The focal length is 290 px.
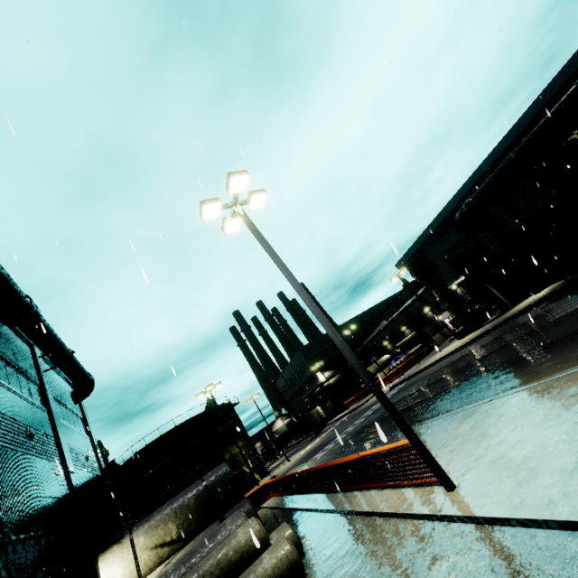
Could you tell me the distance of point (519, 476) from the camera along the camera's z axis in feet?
17.2

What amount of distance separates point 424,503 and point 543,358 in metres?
7.81

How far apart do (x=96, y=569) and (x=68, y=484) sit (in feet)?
12.4

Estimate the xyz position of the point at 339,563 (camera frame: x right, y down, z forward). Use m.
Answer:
(1.23, 6.71, 7.07)

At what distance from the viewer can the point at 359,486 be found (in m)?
10.1

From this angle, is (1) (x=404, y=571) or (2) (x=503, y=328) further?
(2) (x=503, y=328)

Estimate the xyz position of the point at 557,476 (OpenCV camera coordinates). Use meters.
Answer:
(4.31, 3.01, 4.64)

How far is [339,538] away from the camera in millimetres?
8266

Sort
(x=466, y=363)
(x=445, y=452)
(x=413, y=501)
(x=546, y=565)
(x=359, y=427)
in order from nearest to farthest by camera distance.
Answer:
1. (x=546, y=565)
2. (x=413, y=501)
3. (x=445, y=452)
4. (x=466, y=363)
5. (x=359, y=427)

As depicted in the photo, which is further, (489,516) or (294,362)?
(294,362)

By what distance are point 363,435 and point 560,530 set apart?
1845 centimetres

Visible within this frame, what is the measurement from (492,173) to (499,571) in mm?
26841

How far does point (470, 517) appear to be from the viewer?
17.1 ft

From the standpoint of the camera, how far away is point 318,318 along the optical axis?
8.05 meters

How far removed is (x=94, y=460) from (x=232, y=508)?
1390 cm

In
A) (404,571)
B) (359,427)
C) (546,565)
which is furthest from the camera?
(359,427)

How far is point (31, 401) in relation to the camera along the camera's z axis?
542 inches

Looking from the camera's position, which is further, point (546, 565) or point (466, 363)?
point (466, 363)

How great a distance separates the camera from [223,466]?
45.5 feet

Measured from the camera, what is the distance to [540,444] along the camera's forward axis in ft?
18.6

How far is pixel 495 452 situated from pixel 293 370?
62.4 m

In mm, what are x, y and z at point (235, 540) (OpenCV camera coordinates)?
(-1515, 7092, 8148)

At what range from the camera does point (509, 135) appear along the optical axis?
71.6 ft
